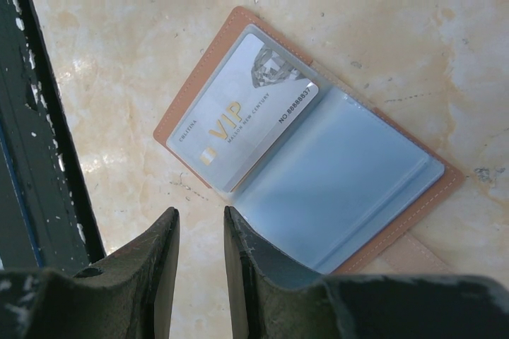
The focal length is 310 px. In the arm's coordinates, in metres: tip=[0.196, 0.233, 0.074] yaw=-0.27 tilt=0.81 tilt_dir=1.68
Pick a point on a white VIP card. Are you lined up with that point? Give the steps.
White VIP card: at (258, 93)
Spot straight below the gripper: (233, 193)
Gap right in the image ≈ 0.016 m
Gap up in the image ≈ 0.063 m
Image right, in the arm's axes = (cos(yaw), sin(yaw)) = (cos(-0.27), sin(-0.27)) = (0.964, -0.267)
Image up, in the arm's axes = (-sin(yaw), cos(yaw)) = (0.267, 0.964)
Move = gap right × image right + gap up × image up = 0.016 × (0.964, -0.267) + 0.063 × (0.267, 0.964) = (0.032, 0.056) m
Goal = tip + move = (0.196, 0.233) + (0.032, 0.056) = (0.228, 0.289) m
Length of the move = √(0.032² + 0.056²) = 0.064 m
Lined up (within 0.02 m)? 0.064 ≥ 0.02, so no
